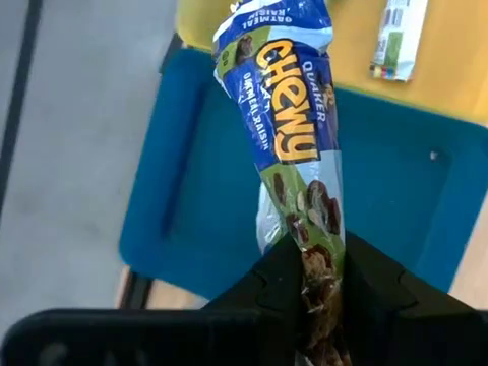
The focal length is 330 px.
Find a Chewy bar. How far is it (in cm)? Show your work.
Pixel: (403, 16)
Edges: (380, 34), (417, 42)
Apparent size = √((417 - 380)² + (42 - 34)²) = 38 px
True size ≈ 3.0 cm
Distance = focal length · true size / apparent size = 330 · 3.0 / 38 = 26.1 cm
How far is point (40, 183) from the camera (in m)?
1.177
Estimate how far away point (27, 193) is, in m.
1.191
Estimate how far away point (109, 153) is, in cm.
111.5
